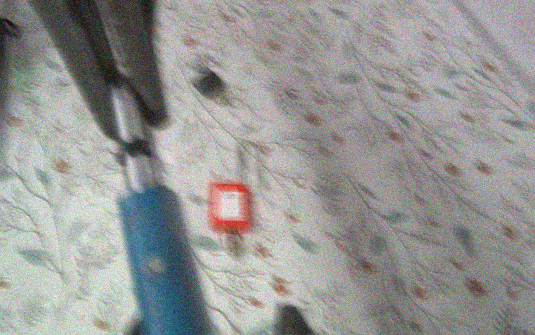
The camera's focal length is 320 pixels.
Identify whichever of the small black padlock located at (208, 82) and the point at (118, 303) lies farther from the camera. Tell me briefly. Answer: That would be the small black padlock located at (208, 82).
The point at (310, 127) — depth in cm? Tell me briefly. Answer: Close to 41.6 cm.
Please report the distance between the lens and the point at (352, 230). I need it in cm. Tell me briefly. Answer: I'd say 36.9 cm.
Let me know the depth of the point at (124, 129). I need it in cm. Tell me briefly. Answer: The camera is 7.7 cm from the point at (124, 129).
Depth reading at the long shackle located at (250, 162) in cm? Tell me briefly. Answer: Looks like 38.1 cm.
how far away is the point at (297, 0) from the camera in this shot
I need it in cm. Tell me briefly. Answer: I'd say 51.7 cm.
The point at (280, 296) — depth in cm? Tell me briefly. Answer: 32.5 cm from the camera.
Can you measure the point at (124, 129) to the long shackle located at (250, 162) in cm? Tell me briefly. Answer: Approximately 30.4 cm.
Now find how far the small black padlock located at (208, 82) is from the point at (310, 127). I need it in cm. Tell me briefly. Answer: That's roughly 14.5 cm.
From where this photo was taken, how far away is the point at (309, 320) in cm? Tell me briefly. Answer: 32.3 cm from the camera.
